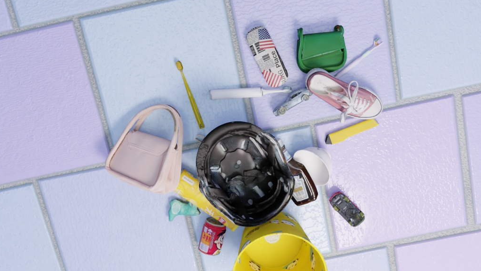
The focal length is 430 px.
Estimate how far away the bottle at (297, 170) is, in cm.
118.1
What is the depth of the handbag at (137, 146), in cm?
115.3
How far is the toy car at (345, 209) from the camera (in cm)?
122.9
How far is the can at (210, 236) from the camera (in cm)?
123.7
